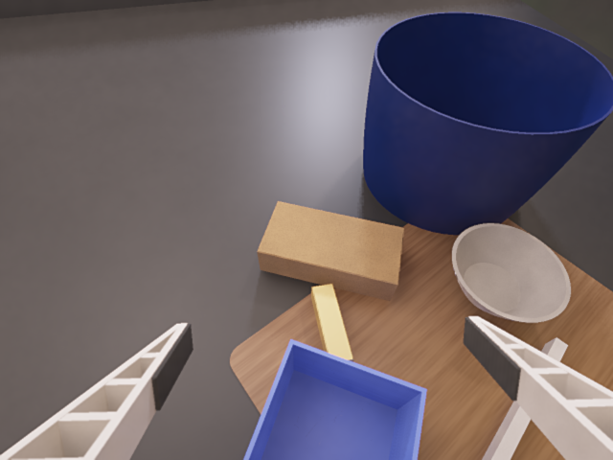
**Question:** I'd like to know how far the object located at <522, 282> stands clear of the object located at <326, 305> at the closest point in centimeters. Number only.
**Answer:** 9.1

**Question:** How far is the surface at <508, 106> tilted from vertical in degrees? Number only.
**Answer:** 5

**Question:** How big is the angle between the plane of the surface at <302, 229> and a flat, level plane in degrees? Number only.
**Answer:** 0

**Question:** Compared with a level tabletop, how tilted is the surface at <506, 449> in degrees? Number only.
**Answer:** 0

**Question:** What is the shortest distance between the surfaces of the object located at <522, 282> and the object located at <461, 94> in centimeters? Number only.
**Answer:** 1.0

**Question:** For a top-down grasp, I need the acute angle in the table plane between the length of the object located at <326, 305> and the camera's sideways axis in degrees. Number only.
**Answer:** 78

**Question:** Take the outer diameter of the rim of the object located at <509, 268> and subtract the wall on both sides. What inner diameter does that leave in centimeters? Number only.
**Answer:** 8.0

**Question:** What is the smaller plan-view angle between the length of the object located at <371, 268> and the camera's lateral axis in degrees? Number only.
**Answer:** 15

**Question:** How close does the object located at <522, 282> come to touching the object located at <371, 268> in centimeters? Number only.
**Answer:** 3.8

